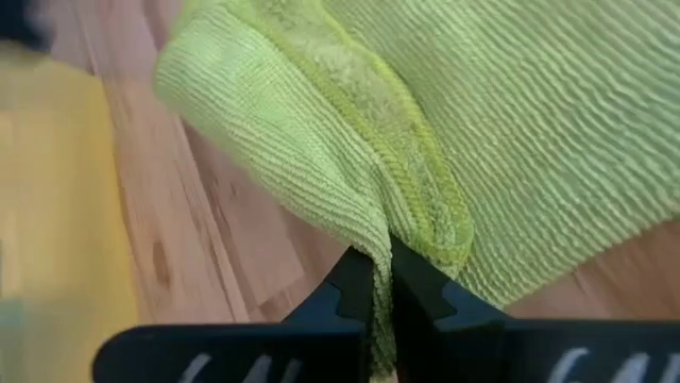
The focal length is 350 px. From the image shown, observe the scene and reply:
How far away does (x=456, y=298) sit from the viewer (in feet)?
0.218

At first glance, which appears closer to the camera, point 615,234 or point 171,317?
point 615,234

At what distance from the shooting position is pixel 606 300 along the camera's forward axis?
84mm

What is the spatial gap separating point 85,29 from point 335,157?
34.3 cm

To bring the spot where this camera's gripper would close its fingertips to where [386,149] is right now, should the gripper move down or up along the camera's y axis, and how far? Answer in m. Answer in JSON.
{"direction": "up", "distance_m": 0.032}

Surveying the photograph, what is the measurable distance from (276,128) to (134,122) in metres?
0.188

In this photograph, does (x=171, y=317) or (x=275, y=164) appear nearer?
(x=275, y=164)

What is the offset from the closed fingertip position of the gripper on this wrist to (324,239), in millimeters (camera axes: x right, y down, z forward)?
(-19, 0, 29)

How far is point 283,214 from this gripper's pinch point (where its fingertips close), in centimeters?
5.8

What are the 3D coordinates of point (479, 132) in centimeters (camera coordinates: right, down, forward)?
(4.0, -1.8, 10.2)

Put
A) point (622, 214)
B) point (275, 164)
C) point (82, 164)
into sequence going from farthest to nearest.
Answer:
point (82, 164) → point (275, 164) → point (622, 214)

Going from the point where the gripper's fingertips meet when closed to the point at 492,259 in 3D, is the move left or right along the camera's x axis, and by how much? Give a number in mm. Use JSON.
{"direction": "right", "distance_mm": 31}

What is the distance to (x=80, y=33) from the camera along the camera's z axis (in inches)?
12.81

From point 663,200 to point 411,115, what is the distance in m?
0.067

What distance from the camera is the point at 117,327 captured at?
0.225 meters

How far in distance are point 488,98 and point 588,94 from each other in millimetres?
24

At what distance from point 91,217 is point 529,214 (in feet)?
0.903

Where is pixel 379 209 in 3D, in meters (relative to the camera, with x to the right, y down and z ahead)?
(0.011, 0.005, 0.104)

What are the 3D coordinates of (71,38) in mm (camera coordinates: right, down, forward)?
(-272, -153, 339)

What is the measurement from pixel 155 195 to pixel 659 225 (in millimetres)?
245

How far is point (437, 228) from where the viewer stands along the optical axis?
0.103 m

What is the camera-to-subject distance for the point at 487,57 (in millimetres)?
101

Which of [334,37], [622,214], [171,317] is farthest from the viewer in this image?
[171,317]

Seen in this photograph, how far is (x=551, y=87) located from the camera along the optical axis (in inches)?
3.57

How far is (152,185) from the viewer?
22.8cm

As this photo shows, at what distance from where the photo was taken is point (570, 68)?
8.9 cm

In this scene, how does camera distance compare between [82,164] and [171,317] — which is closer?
[171,317]
